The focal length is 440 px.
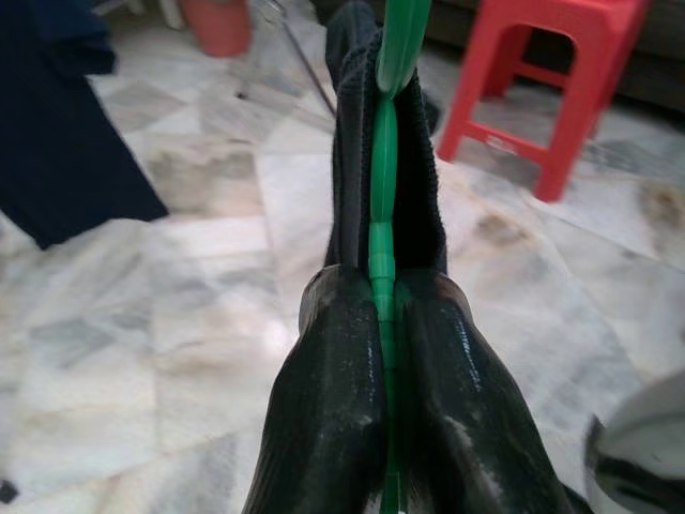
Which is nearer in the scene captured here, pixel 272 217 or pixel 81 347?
pixel 81 347

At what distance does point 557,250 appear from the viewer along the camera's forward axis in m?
0.994

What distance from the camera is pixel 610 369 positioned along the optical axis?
83.7 cm

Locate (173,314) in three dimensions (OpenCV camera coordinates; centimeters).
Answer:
(-37.7, 12.6, 92.9)

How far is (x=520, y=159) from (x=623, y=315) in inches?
19.23

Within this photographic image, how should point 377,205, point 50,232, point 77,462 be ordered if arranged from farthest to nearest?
point 50,232 > point 77,462 > point 377,205

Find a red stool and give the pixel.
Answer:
[557, 87]

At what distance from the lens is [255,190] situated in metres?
1.133

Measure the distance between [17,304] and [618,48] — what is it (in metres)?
1.380

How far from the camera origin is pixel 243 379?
2.764 ft

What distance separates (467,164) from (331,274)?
1164 millimetres

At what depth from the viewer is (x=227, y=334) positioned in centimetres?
89.7

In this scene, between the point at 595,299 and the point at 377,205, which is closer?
the point at 377,205

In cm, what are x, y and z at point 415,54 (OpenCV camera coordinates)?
(1.2, -3.7, 7.8)

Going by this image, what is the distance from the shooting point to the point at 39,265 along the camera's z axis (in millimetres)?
1023

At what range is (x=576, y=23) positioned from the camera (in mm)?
837

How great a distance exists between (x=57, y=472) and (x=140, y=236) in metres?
0.526

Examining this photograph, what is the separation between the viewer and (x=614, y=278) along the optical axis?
94.4cm
